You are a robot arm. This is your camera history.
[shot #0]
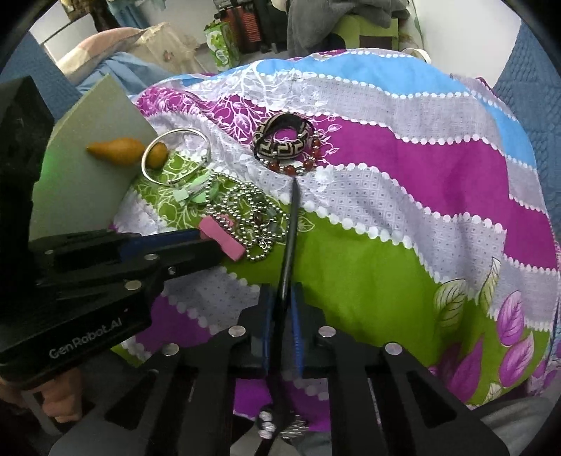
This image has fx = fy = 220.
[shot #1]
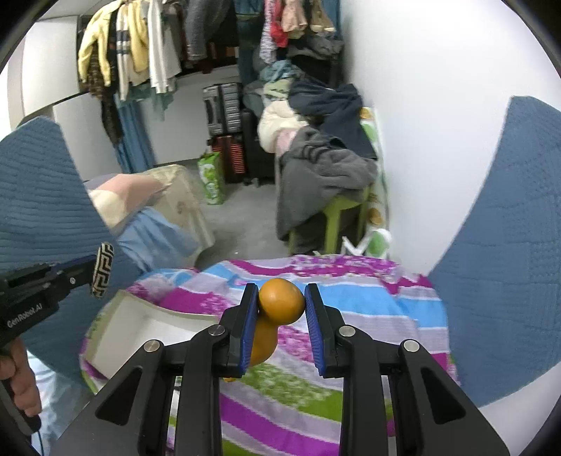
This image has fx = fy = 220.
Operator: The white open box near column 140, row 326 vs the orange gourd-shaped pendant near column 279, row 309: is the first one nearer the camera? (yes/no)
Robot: no
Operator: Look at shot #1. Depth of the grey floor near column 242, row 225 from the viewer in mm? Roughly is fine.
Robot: 1340 mm
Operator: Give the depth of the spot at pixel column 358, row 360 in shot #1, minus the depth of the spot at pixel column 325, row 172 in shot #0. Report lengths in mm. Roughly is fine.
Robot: -88 mm
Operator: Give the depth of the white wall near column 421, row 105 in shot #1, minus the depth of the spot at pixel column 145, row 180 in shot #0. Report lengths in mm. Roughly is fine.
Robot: 273 mm
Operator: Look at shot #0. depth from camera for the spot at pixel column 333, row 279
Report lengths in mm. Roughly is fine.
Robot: 120 mm
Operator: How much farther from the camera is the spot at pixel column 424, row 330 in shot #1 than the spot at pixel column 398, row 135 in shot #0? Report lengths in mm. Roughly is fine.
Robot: 177 mm
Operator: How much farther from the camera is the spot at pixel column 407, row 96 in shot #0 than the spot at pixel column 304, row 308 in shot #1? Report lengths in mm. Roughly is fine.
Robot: 40 mm
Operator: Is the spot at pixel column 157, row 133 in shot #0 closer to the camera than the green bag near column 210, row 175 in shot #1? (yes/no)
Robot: yes
